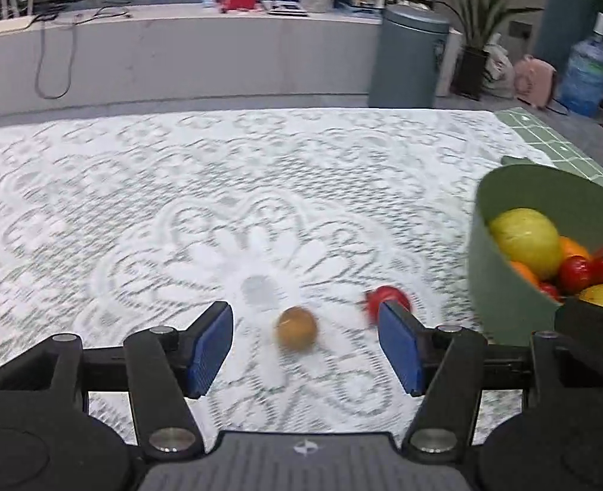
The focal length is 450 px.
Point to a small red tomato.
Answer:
[390,293]

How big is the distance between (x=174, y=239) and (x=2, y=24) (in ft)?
4.91

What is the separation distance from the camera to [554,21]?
1980 millimetres

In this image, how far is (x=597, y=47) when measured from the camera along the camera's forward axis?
182.2cm

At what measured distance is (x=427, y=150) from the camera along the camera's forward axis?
1.687ft

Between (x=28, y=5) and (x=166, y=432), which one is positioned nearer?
(x=166, y=432)

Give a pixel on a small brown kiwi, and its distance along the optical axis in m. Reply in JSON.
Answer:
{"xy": [297, 328], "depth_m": 0.270}

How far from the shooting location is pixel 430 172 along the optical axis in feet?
1.55

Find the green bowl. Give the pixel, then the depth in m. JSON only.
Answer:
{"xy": [500, 284], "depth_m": 0.251}

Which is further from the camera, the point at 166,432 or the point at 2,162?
the point at 2,162

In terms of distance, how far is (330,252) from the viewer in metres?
0.35

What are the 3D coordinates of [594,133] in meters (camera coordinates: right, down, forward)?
(1.469, -0.527, 1.830)

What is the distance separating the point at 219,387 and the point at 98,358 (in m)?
0.17

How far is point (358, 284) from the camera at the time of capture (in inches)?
13.03

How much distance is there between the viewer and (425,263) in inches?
14.04

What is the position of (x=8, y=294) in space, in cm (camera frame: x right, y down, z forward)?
(-21.6, 4.1, 27.6)

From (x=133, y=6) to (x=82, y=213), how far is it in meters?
1.42

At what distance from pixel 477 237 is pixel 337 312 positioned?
10.8 cm

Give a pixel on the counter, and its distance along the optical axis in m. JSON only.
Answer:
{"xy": [34, 224], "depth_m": 0.337}

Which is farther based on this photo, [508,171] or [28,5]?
[28,5]

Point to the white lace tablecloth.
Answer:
(5, 194)

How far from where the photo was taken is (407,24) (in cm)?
135.4
